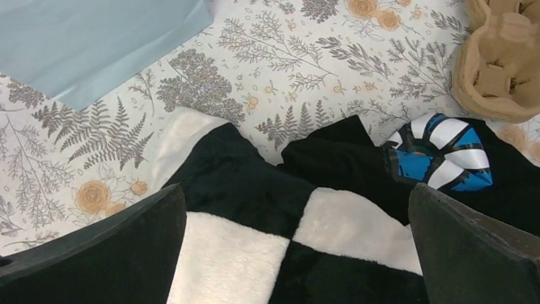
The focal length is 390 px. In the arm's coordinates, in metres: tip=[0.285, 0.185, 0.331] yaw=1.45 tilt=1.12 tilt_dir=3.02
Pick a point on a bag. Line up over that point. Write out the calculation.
Bag: at (63, 0)
Spot straight below the gripper: (299, 218)
Error right in the image ≈ -0.201 m
Error up in the image ≈ 0.182 m
Image right, in the arm's axes = (cos(yaw), sin(yaw)) = (cos(1.45), sin(1.45)) = (0.121, 0.993)
Image up, in the arm's axes = (-sin(yaw), cos(yaw)) = (-0.993, 0.121)
Move = error right × image right + error up × image up = -0.201 × (0.121, 0.993) + 0.182 × (-0.993, 0.121) = (-0.205, -0.178) m
Target = tip + move = (0.285, 0.185) + (-0.205, -0.178) = (0.080, 0.007) m
Distance to move = √((-0.205)² + (-0.178)²) = 0.271 m
Lined up already (within 0.02 m)? 0.271 ≥ 0.02, so no
